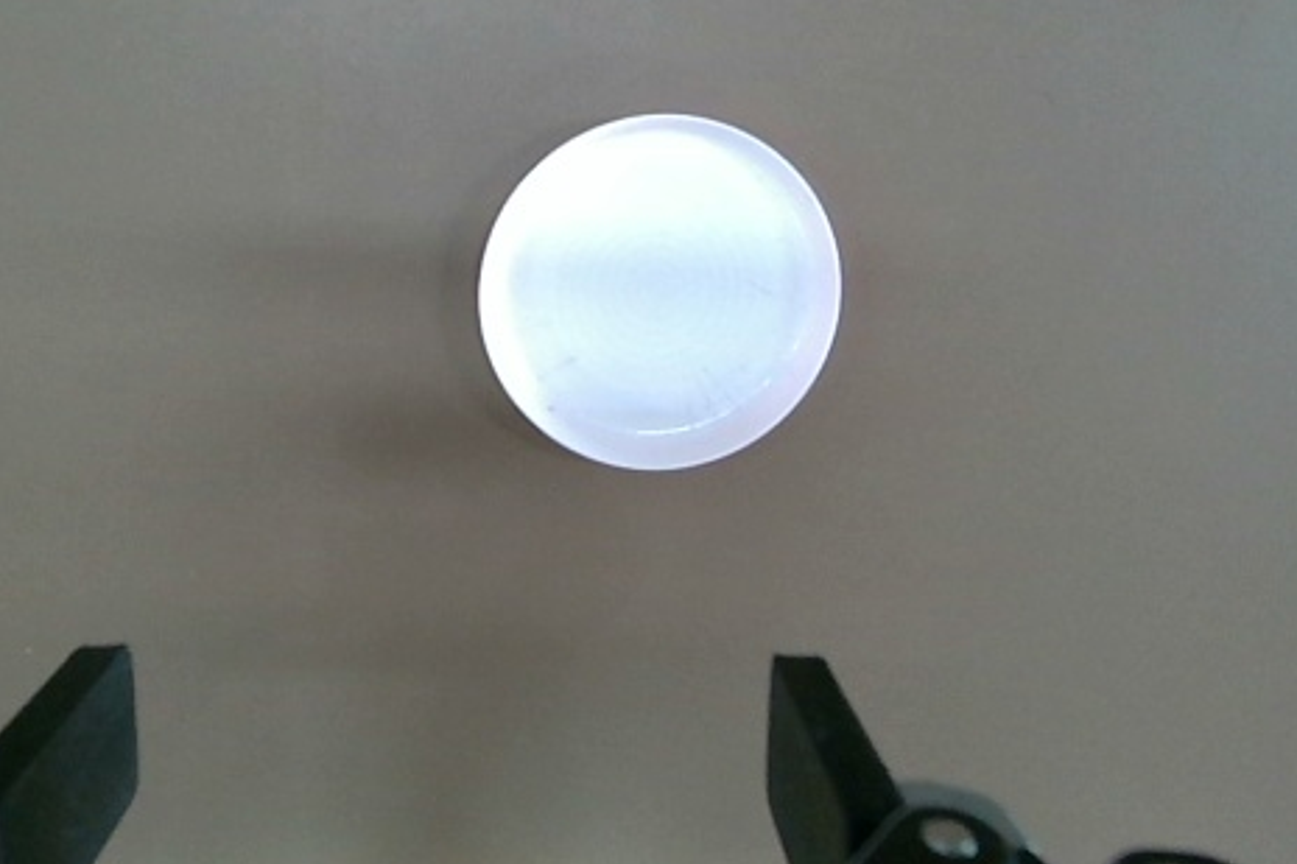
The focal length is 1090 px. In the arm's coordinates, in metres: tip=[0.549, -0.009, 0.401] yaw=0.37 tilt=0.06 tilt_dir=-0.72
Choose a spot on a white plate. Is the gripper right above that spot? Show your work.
White plate: pixel (658, 294)
Where the gripper would land: (480, 274)
Error right in the picture ≈ 0.092 m
Error up in the picture ≈ -0.014 m
Picture right, in the arm's axes = (cos(yaw), sin(yaw)) = (cos(0.37), sin(0.37)) = (0.932, 0.362)
Picture up, in the arm's axes = (-sin(yaw), cos(yaw)) = (-0.362, 0.932)
Move = error right × picture right + error up × picture up = 0.092 × (0.932, 0.362) + (-0.014) × (-0.362, 0.932) = (0.091, 0.020) m
Target = tip + move = (0.549, -0.009) + (0.091, 0.020) = (0.640, 0.011) m
Length of the move = √(0.091² + 0.020²) = 0.093 m
Lined up (within 0.02 m)? 0.093 ≥ 0.02, so no
